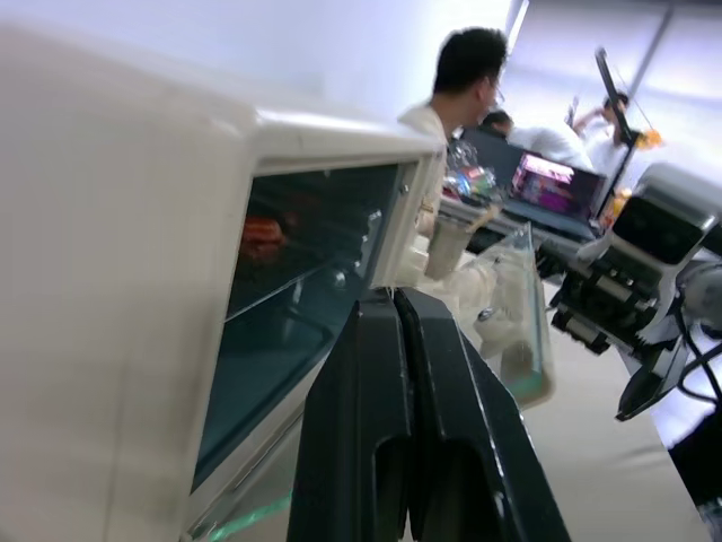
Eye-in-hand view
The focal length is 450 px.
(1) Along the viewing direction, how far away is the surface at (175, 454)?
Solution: Approx. 0.138 metres
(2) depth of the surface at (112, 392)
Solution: Approx. 0.133 metres
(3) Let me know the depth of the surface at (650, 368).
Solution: Approx. 0.256 metres
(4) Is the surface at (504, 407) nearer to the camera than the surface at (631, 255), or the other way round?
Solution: The surface at (504, 407)
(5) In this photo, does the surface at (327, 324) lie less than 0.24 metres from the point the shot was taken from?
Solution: No
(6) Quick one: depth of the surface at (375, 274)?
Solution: Approx. 0.423 metres
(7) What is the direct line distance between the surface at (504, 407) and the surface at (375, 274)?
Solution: Approx. 0.360 metres
